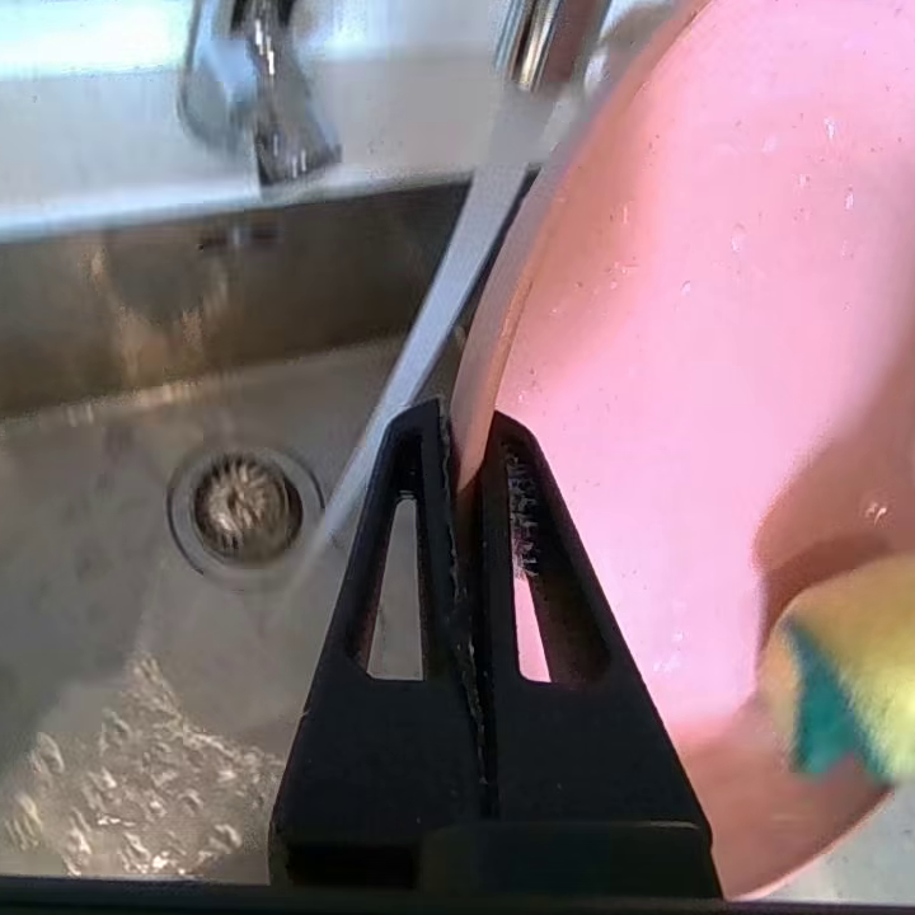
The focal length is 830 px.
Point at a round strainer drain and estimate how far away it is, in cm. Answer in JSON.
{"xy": [244, 493], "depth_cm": 63.6}
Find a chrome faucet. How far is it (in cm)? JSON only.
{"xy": [244, 87], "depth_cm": 40.6}
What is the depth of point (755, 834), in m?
0.18
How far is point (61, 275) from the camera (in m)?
0.47
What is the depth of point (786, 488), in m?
0.19
